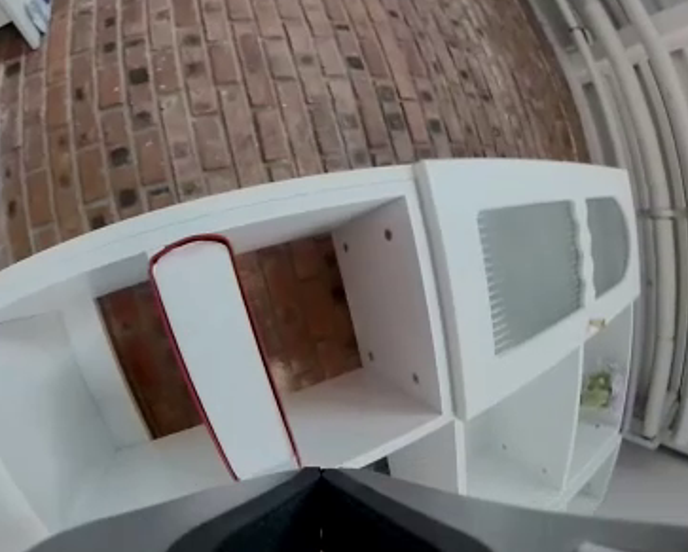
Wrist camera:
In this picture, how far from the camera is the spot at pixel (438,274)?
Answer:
30.1 centimetres
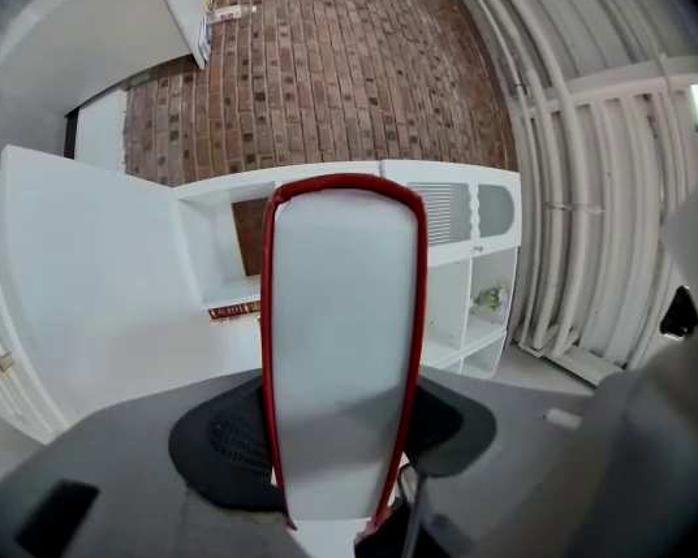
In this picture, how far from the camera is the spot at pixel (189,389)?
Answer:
6.2 centimetres
